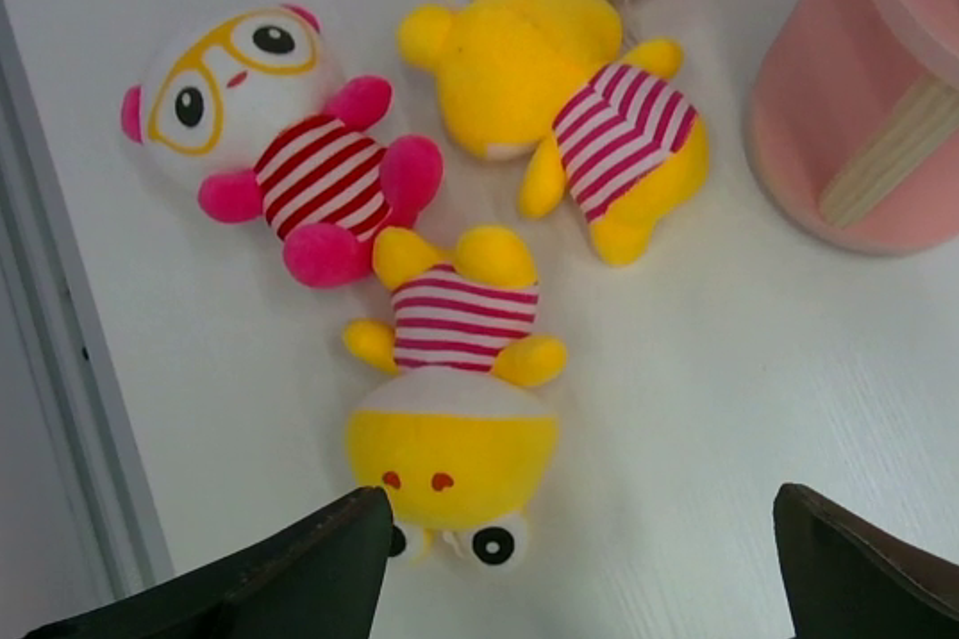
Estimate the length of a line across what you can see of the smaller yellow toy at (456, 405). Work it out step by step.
True size ~ 17.2 cm
Opposite edges: (456, 247), (456, 550)
Apparent size = 550 - 247 = 303 px
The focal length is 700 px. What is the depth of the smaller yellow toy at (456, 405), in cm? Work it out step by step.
Depth = focal length * true size / apparent size = 700 * 17.2 / 303 = 39.7 cm
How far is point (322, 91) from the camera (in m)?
0.409
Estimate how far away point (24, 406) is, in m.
0.460
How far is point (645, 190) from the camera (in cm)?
39.7
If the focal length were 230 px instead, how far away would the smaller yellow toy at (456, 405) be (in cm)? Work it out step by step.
Depth = focal length * true size / apparent size = 230 * 17.2 / 303 = 13.1 cm
